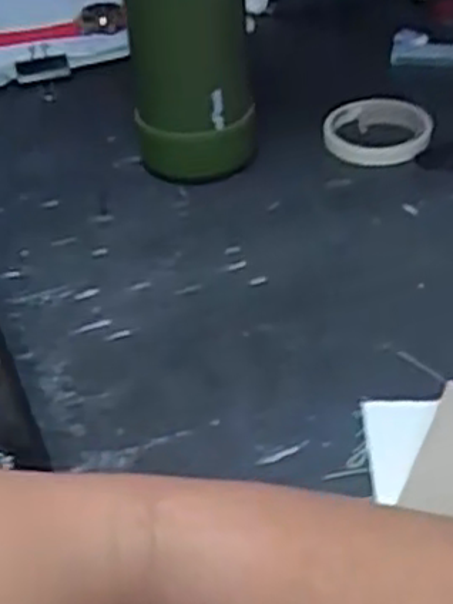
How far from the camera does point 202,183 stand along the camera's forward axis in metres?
0.74

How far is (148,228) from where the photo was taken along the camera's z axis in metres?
0.70

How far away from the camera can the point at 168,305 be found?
2.028 ft

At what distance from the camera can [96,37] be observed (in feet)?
3.24

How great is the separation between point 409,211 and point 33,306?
284 millimetres

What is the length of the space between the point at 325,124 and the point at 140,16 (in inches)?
8.36

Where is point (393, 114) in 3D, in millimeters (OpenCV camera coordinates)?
(140, -155, 789)

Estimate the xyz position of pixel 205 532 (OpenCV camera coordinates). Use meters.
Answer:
(-0.007, 0.074, 0.287)

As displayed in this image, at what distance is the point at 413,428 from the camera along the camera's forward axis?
0.52 meters

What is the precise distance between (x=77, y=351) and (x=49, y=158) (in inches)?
11.02

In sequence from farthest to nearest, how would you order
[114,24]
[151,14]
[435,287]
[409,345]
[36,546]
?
1. [114,24]
2. [151,14]
3. [435,287]
4. [409,345]
5. [36,546]

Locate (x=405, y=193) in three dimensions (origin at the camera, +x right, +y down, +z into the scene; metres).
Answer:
(0.136, -0.081, 0.708)

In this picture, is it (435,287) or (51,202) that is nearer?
(435,287)

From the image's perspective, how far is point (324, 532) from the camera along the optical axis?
29.8 centimetres

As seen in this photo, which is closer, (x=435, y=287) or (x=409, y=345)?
(x=409, y=345)

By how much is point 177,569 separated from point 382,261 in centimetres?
39.5

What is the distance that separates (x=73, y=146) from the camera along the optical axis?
32.64 inches

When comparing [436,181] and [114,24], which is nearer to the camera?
[436,181]

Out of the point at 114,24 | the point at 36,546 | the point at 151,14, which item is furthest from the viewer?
the point at 114,24

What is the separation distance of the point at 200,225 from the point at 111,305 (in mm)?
114

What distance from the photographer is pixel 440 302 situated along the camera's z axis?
601 millimetres

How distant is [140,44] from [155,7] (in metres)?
0.10

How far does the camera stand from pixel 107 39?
39.10 inches
